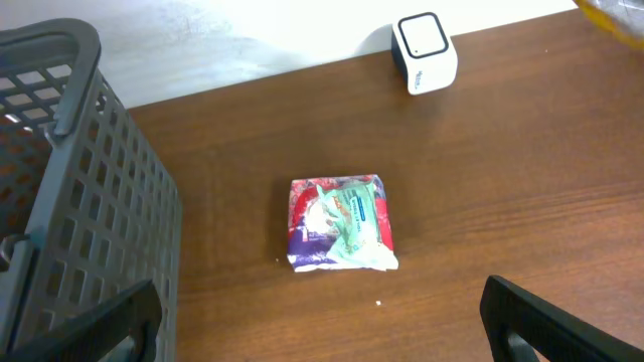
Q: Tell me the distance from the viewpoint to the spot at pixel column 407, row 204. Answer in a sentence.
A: From where the picture was taken, the spot at pixel column 407, row 204 is about 19.2 inches away.
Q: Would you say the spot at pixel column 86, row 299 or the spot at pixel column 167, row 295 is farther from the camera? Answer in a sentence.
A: As for the spot at pixel column 86, row 299 and the spot at pixel column 167, row 295, the farther away is the spot at pixel column 167, row 295.
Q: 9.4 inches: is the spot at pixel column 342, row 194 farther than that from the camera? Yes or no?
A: yes
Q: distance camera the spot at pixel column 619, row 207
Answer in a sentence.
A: The range from the camera to the spot at pixel column 619, row 207 is 17.5 inches.
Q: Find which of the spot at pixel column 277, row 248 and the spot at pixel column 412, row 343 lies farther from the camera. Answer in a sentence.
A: Of the spot at pixel column 277, row 248 and the spot at pixel column 412, row 343, the more distant from the viewpoint is the spot at pixel column 277, row 248.
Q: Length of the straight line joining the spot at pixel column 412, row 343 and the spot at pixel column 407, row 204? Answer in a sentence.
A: As the crow flies, the spot at pixel column 412, row 343 to the spot at pixel column 407, row 204 is 7.4 inches.
